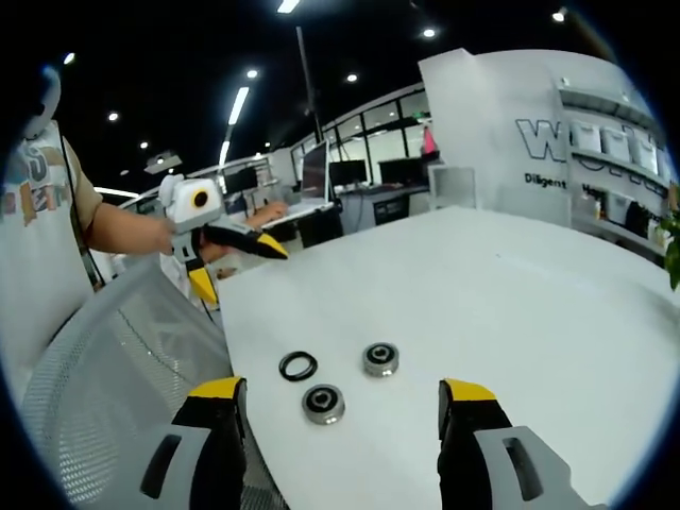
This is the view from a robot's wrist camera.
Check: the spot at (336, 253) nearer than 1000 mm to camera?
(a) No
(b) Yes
(b)
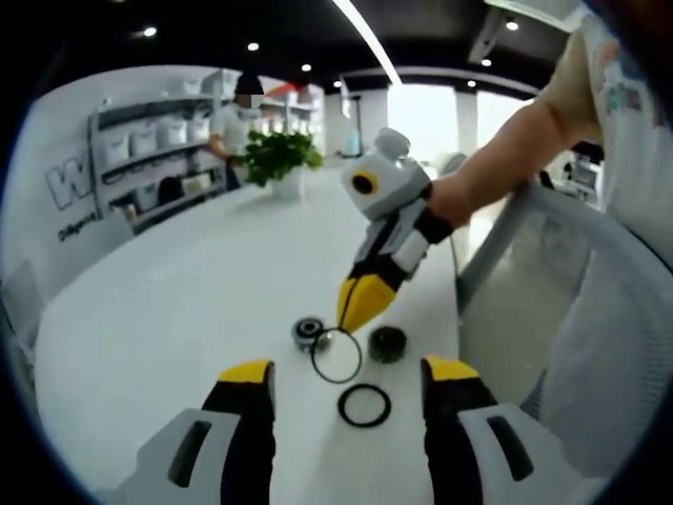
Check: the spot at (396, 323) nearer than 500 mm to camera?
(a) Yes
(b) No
(a)
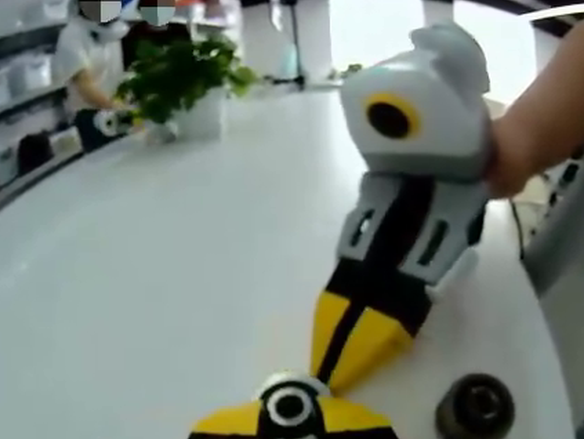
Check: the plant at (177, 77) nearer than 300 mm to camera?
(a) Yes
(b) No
(b)
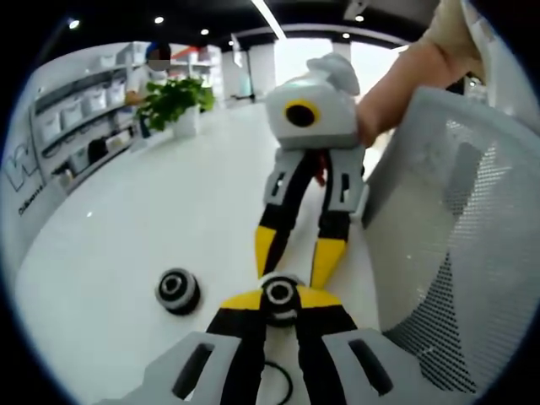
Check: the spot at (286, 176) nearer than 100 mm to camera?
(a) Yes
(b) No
(b)
